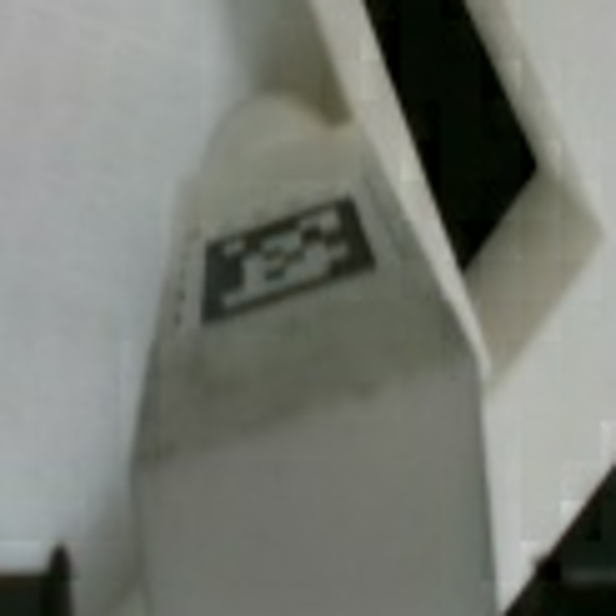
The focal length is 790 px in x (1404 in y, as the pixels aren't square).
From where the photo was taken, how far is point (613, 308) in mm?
137

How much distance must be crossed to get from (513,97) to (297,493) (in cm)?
8.6

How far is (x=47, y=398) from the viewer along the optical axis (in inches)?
6.21

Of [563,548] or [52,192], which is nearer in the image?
[52,192]

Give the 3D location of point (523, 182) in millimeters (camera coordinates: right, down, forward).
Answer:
(43, -14, 160)

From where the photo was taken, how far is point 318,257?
0.094m

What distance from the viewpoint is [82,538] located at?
16.3 cm

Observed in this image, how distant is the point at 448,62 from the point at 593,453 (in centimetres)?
4.8

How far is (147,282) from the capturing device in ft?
0.510

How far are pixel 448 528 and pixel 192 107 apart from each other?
3.51 inches

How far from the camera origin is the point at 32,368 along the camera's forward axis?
0.513 feet

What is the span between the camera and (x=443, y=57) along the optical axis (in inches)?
6.07

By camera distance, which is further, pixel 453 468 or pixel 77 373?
pixel 77 373

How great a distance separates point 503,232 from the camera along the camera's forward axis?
159mm

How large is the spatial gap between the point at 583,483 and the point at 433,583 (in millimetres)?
74

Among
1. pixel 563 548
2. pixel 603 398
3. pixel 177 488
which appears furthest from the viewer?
pixel 563 548

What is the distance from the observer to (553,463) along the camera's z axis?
14.1 cm

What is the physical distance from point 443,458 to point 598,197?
0.071m

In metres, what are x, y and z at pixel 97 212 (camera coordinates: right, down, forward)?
(-0.041, -0.010, 0.152)

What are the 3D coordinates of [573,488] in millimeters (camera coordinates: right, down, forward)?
(45, 17, 142)

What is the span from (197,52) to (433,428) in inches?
3.47

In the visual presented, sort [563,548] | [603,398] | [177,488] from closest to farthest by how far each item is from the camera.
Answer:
1. [177,488]
2. [603,398]
3. [563,548]

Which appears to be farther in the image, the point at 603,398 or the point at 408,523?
the point at 603,398
